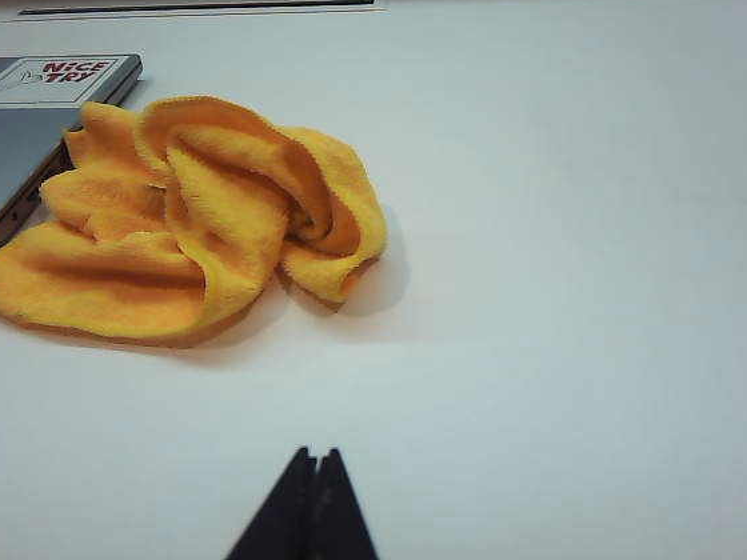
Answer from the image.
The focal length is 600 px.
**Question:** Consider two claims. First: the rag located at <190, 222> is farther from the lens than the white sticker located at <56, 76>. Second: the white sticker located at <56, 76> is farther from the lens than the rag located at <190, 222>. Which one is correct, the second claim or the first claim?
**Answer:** The second claim

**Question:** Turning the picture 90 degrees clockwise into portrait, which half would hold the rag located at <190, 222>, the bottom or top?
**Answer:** Top

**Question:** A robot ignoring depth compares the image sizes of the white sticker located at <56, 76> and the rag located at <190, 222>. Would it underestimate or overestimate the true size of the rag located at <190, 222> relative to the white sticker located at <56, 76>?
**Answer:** Overestimate

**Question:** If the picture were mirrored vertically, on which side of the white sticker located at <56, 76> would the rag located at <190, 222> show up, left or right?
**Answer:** Right

